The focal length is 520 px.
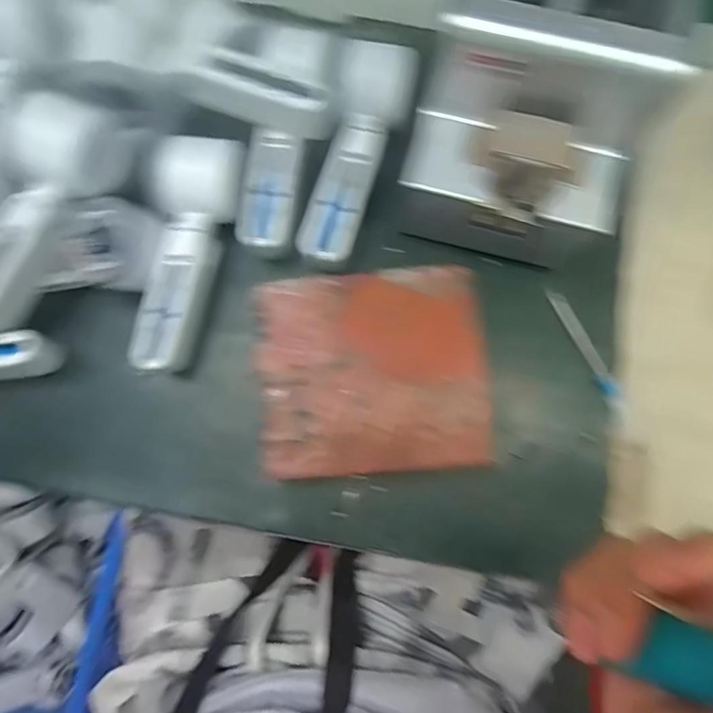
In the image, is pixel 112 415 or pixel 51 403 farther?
pixel 112 415

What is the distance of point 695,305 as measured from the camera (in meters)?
0.384

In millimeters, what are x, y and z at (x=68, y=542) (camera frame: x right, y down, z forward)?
(-420, 269, 759)

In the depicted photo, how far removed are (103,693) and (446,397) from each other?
42.3 centimetres

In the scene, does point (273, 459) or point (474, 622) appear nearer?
point (273, 459)

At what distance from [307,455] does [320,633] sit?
0.219 metres

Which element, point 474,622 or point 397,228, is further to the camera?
point 474,622

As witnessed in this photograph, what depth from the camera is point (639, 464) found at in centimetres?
36.1

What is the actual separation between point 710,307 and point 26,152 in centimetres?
47.3

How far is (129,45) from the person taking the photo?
32.8 cm

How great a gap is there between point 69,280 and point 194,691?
1.126ft

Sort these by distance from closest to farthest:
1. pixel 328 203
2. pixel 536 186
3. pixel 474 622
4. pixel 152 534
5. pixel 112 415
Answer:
1. pixel 536 186
2. pixel 328 203
3. pixel 112 415
4. pixel 474 622
5. pixel 152 534

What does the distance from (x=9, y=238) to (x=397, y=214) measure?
26.9 centimetres

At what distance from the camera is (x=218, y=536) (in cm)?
52.7

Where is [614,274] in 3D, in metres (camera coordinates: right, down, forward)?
(0.191, -0.061, 0.387)

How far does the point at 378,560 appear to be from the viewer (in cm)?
53.9

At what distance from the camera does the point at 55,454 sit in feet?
1.382

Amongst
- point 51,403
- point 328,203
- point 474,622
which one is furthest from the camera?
point 474,622

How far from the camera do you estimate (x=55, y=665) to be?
725 mm

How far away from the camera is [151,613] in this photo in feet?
1.682

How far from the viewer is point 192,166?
1.123 feet

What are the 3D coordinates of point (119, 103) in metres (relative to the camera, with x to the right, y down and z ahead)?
(-0.158, -0.169, 0.335)

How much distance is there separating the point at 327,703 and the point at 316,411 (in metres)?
0.245
